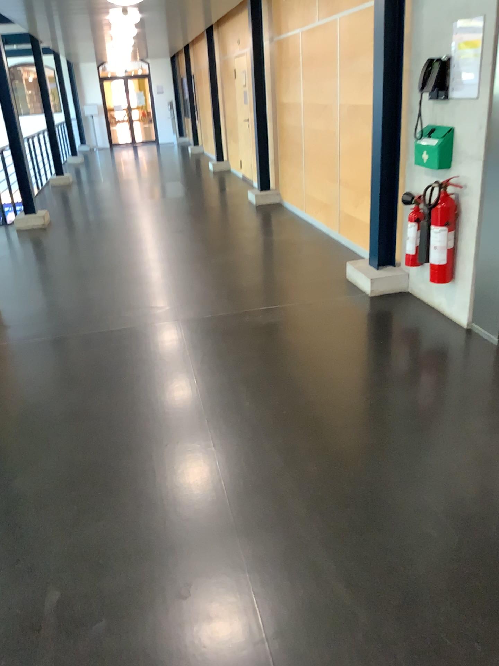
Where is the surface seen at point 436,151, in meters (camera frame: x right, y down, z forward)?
(1.16, -1.08, 3.43)

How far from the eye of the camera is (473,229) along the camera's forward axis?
331cm

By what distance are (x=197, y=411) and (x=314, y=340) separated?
1.05m

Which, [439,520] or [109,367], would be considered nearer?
[439,520]

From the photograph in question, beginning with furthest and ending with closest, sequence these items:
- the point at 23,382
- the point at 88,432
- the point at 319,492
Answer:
the point at 23,382 > the point at 88,432 > the point at 319,492

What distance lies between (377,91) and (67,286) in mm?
2987

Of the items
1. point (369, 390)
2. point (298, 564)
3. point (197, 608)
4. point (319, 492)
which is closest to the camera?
point (197, 608)

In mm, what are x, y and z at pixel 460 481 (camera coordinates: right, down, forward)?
(852, 626, 2232)

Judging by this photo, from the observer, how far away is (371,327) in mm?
3707

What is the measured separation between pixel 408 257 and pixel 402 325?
604 mm

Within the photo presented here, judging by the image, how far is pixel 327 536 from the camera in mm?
2014

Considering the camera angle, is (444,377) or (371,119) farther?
(371,119)

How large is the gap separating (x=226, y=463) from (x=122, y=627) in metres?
0.85

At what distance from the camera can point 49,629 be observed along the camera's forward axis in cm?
173

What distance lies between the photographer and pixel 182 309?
421 centimetres

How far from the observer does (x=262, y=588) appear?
5.97 ft

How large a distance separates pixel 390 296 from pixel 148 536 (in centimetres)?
279

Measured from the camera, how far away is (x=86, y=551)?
6.61 feet

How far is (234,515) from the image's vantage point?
7.03ft

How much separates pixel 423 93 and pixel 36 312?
322cm

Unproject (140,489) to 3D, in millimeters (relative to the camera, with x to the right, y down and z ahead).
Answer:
(-452, 684, 2322)

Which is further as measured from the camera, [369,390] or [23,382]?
[23,382]

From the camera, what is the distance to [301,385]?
3041 mm
